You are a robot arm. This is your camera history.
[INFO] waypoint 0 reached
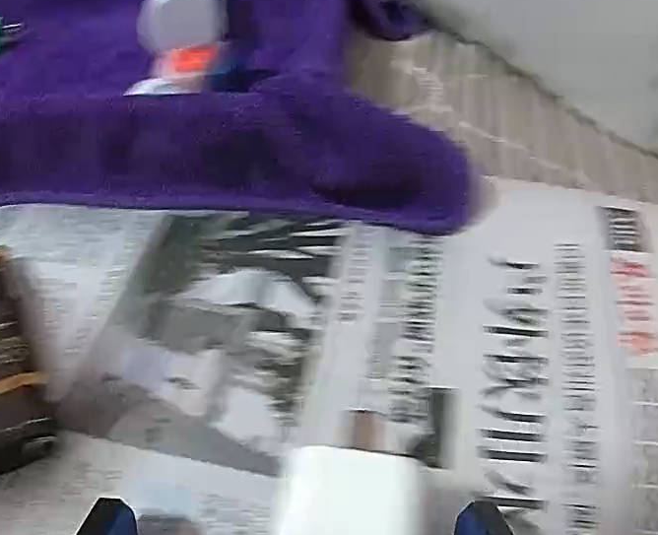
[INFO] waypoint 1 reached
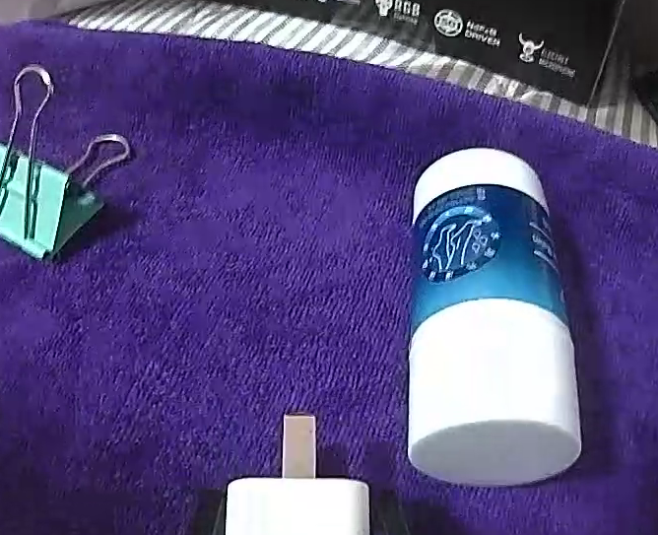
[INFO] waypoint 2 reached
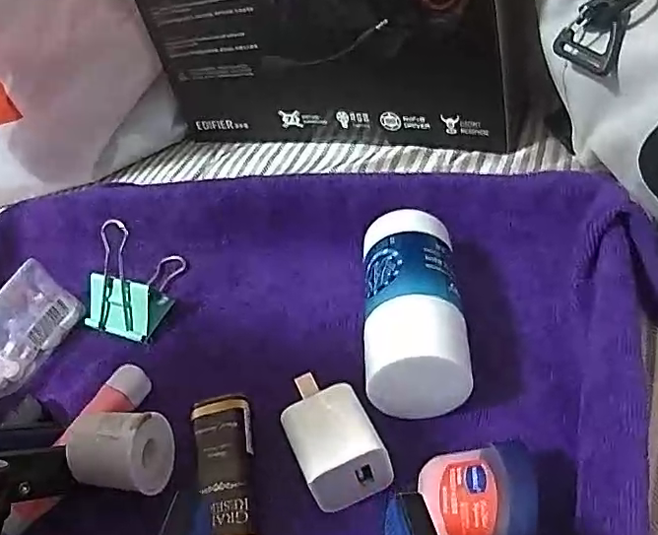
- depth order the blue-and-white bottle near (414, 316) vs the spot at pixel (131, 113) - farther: the spot at pixel (131, 113)
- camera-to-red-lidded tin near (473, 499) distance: 6.2 inches
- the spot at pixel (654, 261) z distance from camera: 8.1 inches
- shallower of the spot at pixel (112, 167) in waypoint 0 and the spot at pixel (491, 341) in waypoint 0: the spot at pixel (491, 341) in waypoint 0
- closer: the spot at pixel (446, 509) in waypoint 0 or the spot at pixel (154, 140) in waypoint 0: the spot at pixel (446, 509) in waypoint 0
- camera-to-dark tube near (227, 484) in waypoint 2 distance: 7.5 inches
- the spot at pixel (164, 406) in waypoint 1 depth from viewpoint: 5.4 inches
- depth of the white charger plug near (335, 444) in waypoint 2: 6.9 inches
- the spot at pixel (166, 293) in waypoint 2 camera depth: 11.3 inches
